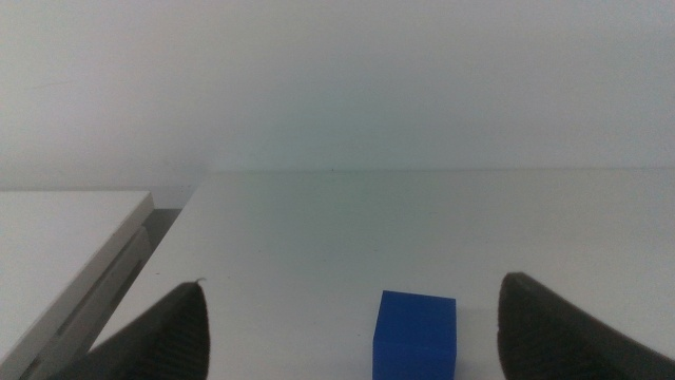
depth of pixel (288, 135)
Give it in centimeters. Roughly is fine. Write numbers in words. Answer: sixty-two centimetres
Can you see whether pixel (78, 362) or pixel (340, 189) is farther from the camera? Answer: pixel (340, 189)
Looking at this photo, what's the depth of pixel (590, 34) in centimeters? Roughly is fine. Write numbers in words. Answer: fifty-five centimetres
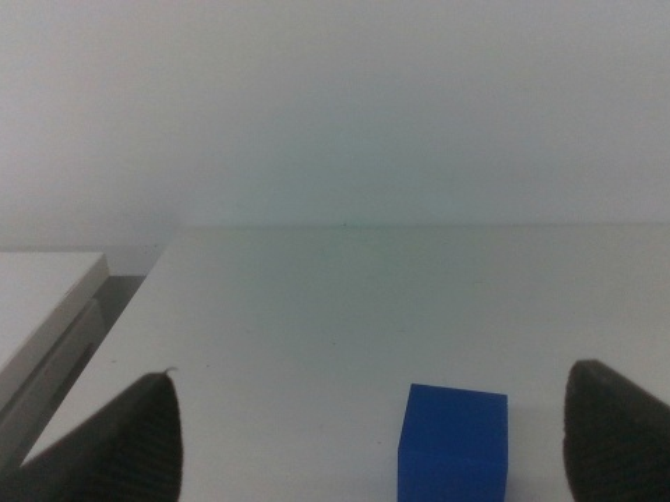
depth of pixel (427, 289)
Give it in centimeters. Roughly is fine. Write numbers in words. Answer: fifty-two centimetres
Can you see whether pixel (251, 434) or pixel (288, 360) is farther from the camera? Answer: pixel (288, 360)
Looking at this photo, what's the depth of pixel (646, 48) in centimeters? Roughly is fine. Write numbers in words. Answer: fifty-four centimetres
